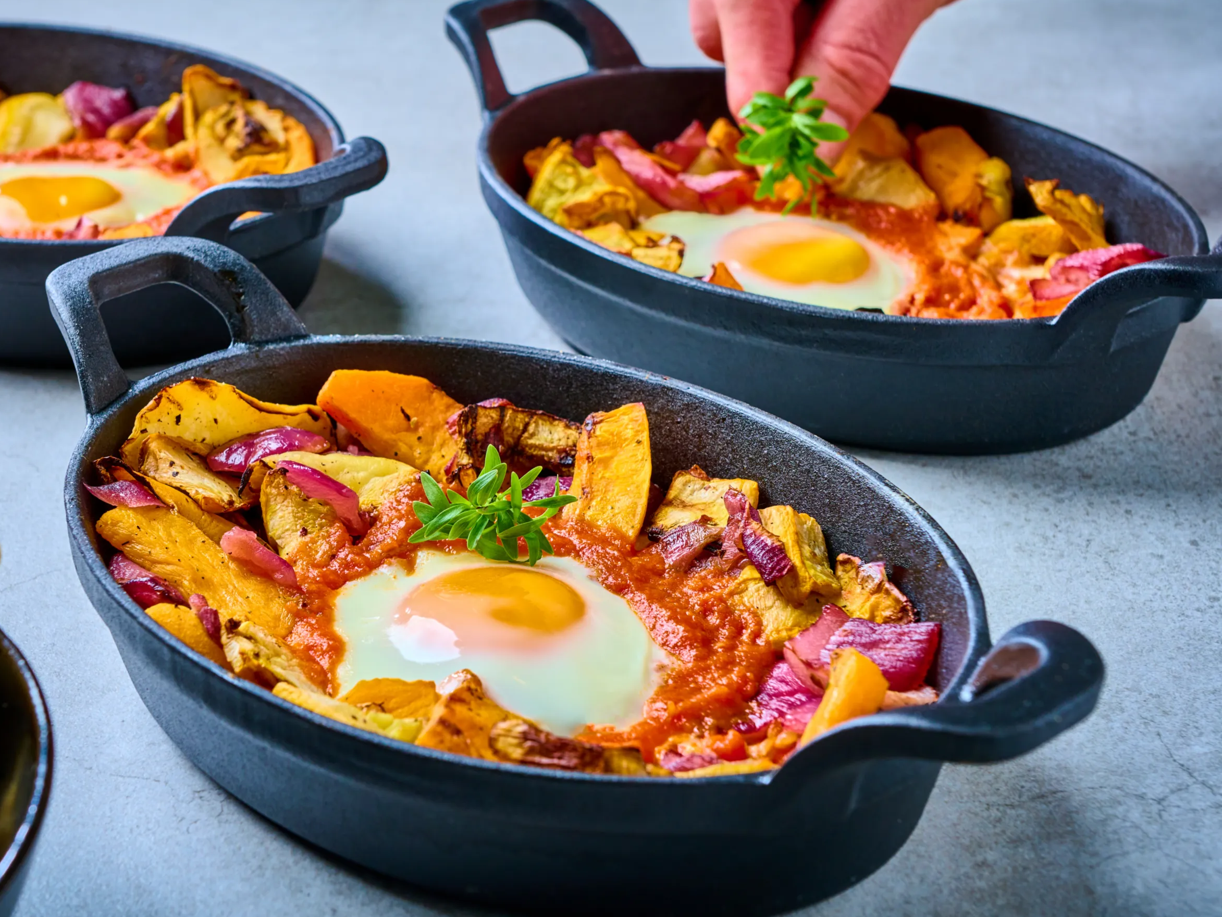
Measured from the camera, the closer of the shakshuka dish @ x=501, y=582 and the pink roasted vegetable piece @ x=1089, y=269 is the shakshuka dish.
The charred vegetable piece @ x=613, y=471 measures 2 cm across.
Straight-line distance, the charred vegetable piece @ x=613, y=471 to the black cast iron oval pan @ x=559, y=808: 13 cm.
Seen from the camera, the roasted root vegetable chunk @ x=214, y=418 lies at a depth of 50 cm.
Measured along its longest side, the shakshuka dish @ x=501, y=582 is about 18 cm.
